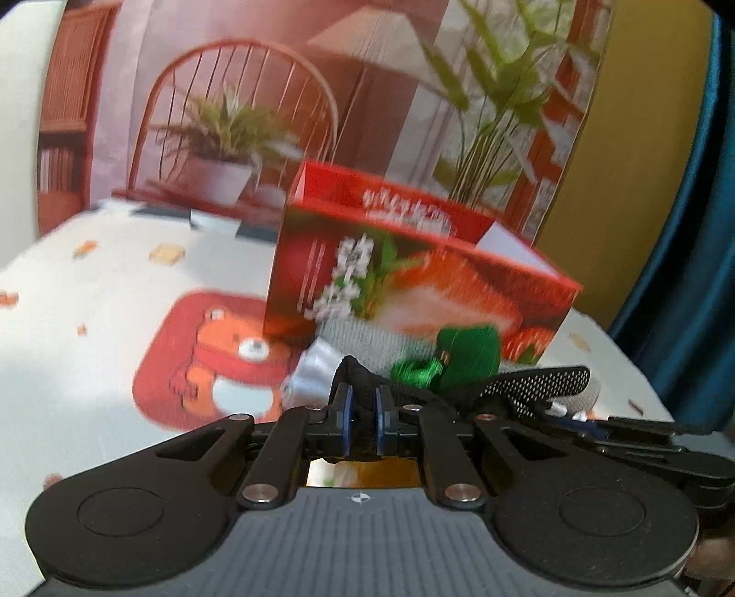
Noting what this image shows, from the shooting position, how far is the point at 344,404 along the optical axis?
0.354 feet

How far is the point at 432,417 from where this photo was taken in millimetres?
97

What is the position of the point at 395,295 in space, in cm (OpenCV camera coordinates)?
(2.9, -1.1, 28.8)

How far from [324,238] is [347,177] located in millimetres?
222

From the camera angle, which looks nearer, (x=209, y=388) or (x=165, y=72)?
(x=209, y=388)

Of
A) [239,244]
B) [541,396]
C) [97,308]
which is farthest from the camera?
[239,244]

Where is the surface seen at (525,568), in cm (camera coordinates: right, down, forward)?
(2.5, 4.0, 3.7)

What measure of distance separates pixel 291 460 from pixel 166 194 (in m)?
0.715

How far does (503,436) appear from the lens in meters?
0.081

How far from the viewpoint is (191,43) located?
440 millimetres

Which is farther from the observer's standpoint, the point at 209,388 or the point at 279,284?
the point at 279,284

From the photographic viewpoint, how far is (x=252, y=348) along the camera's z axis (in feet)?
0.932

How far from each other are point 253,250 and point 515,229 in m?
0.582

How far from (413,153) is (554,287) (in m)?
0.439

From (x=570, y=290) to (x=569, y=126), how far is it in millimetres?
548

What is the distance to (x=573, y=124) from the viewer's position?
0.582 metres

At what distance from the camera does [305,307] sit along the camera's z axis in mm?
287

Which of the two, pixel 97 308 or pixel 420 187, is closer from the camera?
pixel 97 308

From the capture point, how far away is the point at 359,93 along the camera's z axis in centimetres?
54.5

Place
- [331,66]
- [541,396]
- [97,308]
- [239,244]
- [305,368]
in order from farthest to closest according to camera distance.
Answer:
[331,66] > [239,244] > [97,308] > [305,368] > [541,396]

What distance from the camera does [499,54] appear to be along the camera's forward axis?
504 mm

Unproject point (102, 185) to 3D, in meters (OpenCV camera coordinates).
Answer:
(-0.571, -0.273, 0.558)

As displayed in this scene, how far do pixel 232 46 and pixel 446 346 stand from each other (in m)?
0.631
